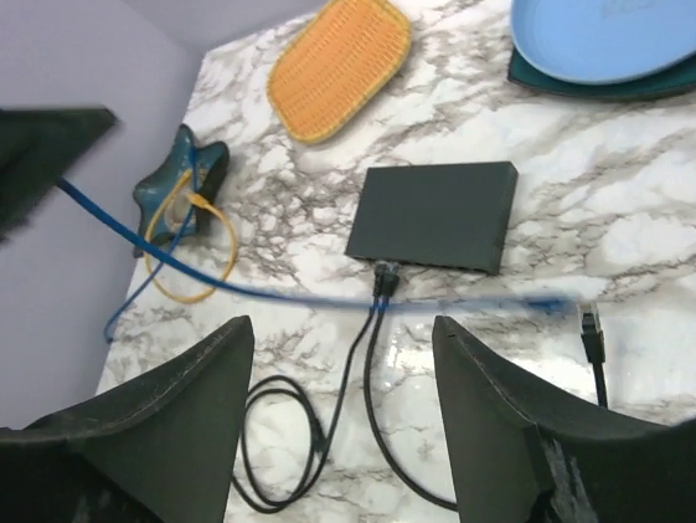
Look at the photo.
**Checking: how far is point (391,72) from my camera right now?**
55.6 centimeters

**What's the length of the vector from point (470,185) to point (375,437)?**
24.3 centimeters

**Identify whichever of point (271,373) and point (111,297) lies farther from the camera.**
point (111,297)

**Say how far point (477,273) is from point (111,297).**
61.3 centimeters

